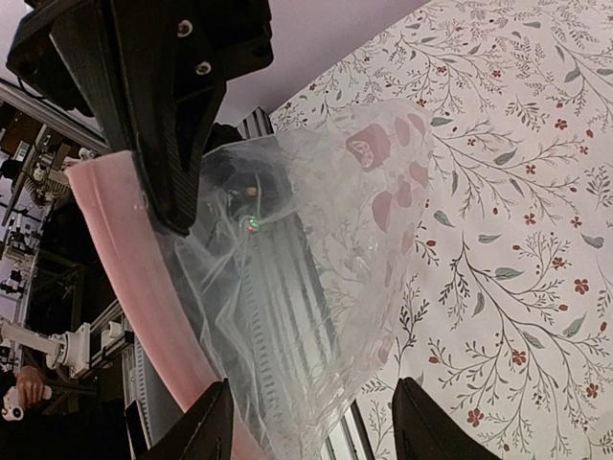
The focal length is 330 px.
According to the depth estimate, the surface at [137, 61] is 73 millimeters from the camera.
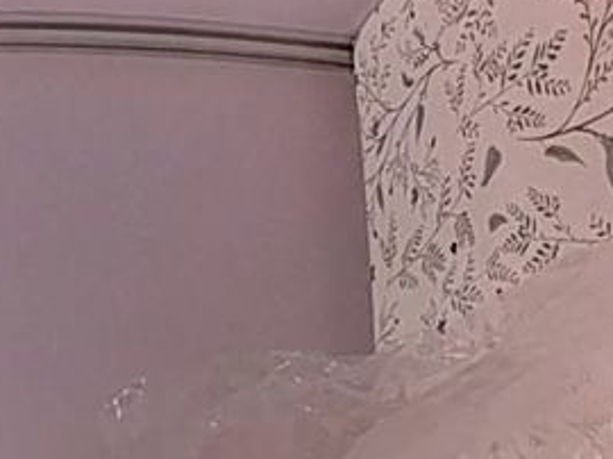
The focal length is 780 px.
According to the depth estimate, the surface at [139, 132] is 741 millimeters from the camera.
